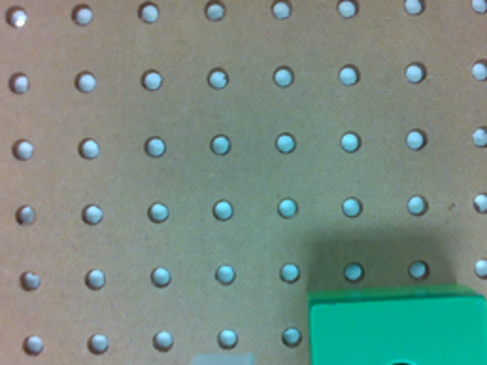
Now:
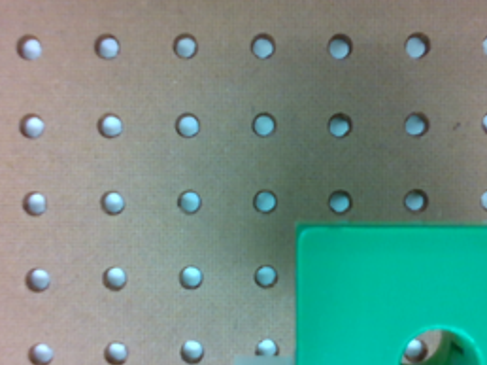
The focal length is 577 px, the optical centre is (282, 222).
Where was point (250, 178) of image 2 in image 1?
[276, 254]
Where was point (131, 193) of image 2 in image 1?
[176, 269]
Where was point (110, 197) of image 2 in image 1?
[158, 273]
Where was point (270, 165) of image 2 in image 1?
[293, 242]
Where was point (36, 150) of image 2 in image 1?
[96, 235]
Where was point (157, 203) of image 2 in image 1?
[198, 277]
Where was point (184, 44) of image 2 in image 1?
[218, 142]
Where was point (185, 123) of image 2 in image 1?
[221, 209]
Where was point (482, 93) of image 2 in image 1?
[473, 178]
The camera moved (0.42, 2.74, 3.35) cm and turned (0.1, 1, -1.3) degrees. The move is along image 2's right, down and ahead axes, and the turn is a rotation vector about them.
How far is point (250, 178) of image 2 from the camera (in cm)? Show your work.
In image 1: (276, 254)
Lens distortion: small
With the camera's turn undone = (276, 254) rotated by (-0.1, -1, 1.3) degrees = (265, 255)
Shift in y = 255 - 178 = 77 px
Pixels from centre = 255 - 222 = 33 px
Depth = (focal length × move down - pixels from centre × move ahead) / shift = (577 × 2.74 - 33 × 3.35) / 77 = (1580.98 - 110.55) / 77 = 1470.43 / 77 = 19.1 cm
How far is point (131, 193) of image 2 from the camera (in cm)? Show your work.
In image 1: (176, 269)
Lens distortion: small
With the camera's turn undone = (176, 269) rotated by (-0.1, -1, 1.3) degrees = (164, 268)
Shift in y = 268 - 193 = 75 px
Pixels from centre = 268 - 222 = 46 px
Depth = (focal length × move down - pixels from centre × move ahead) / shift = (577 × 2.74 - 46 × 3.35) / 75 = (1580.98 - 154.1) / 75 = 1426.88 / 75 = 19.0 cm
